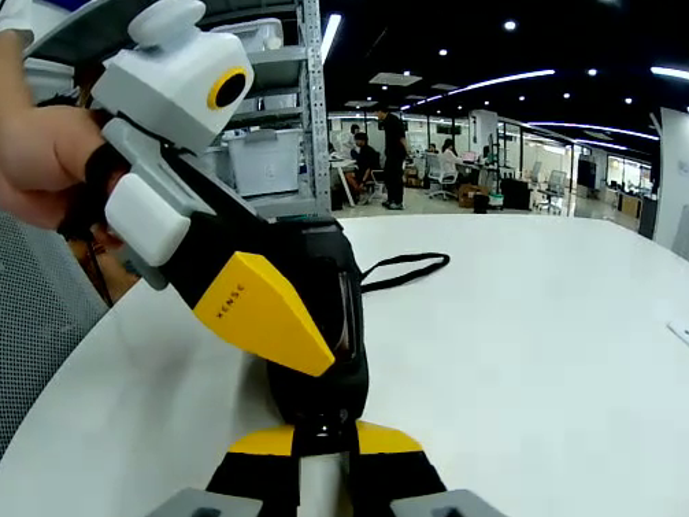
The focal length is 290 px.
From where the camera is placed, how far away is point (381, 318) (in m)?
0.206

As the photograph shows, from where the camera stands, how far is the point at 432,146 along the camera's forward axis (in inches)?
207.09

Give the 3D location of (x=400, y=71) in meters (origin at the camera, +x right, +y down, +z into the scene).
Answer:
(1.050, -3.400, 4.418)

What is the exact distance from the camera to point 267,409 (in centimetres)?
12.8

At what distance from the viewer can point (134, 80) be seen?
8.3 cm

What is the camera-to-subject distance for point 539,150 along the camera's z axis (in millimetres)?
4562

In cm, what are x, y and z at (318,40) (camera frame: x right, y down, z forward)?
(-7.1, -72.1, 75.3)

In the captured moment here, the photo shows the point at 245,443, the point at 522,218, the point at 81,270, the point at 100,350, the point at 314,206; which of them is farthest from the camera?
the point at 314,206

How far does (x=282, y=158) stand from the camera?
106.1 cm

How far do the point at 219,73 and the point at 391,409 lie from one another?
0.188 m

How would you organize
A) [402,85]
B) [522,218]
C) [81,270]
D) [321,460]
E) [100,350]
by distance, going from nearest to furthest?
[321,460] → [100,350] → [81,270] → [522,218] → [402,85]

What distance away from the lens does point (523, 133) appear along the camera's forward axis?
15.956ft

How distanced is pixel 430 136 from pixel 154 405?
6.131 meters

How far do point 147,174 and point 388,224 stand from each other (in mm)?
412

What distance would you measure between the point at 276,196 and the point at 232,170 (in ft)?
0.751

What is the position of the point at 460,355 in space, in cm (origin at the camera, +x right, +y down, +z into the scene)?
(7.3, 5.8, 16.2)

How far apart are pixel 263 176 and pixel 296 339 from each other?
42.24 inches

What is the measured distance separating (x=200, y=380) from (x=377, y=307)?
0.139 m

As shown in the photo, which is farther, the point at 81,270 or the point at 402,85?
the point at 402,85

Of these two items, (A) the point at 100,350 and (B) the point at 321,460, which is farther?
(A) the point at 100,350

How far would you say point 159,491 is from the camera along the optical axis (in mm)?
74

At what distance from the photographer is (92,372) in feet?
0.454

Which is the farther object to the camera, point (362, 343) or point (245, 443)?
point (362, 343)
